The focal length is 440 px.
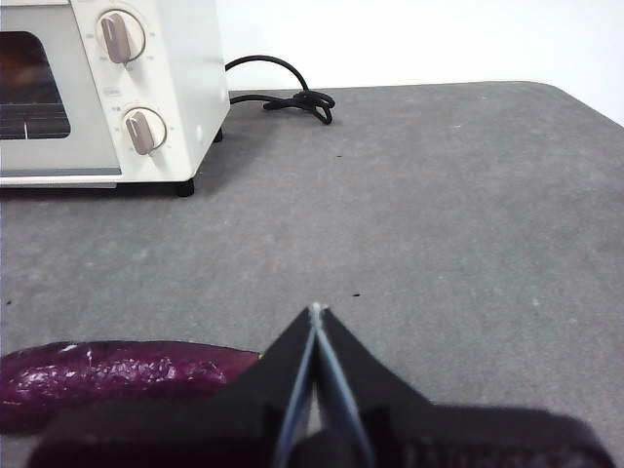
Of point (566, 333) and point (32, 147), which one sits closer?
point (566, 333)

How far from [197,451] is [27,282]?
353mm

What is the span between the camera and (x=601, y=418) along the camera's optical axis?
234mm

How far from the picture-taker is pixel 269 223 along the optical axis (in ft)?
1.31

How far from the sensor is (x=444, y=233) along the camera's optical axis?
1.251ft

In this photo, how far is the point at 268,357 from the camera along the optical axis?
9.6 centimetres

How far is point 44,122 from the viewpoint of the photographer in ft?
1.26

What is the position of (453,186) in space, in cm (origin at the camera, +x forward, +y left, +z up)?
(45.1, -13.7, 4.7)

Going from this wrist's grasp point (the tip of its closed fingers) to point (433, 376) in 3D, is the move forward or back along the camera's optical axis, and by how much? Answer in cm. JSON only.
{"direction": "forward", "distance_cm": 12.5}

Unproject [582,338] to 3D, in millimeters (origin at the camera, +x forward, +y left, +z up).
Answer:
(280, -166, -67)

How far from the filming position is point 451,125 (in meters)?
0.60

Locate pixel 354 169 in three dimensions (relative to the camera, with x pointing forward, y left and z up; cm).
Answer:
(49.1, -3.9, 7.1)

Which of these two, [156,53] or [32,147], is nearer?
[156,53]

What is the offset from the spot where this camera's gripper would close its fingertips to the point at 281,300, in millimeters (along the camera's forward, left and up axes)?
(181, 28, -23)

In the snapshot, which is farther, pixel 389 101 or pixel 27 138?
pixel 389 101

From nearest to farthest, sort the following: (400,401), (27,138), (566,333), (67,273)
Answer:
1. (400,401)
2. (566,333)
3. (67,273)
4. (27,138)

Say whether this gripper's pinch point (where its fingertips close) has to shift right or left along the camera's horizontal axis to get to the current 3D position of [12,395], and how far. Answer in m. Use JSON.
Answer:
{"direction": "left", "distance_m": 0.149}

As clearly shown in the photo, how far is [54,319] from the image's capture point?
0.999 feet

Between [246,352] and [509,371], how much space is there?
0.15 meters

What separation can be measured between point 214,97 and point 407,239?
275 mm

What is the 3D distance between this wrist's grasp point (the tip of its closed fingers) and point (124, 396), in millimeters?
143

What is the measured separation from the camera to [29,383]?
0.21 m

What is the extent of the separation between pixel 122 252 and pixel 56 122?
0.13m

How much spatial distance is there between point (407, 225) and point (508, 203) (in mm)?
107

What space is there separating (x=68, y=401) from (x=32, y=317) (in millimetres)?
119

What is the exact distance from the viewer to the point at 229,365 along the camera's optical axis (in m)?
0.23

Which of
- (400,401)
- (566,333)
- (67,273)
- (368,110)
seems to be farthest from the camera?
(368,110)
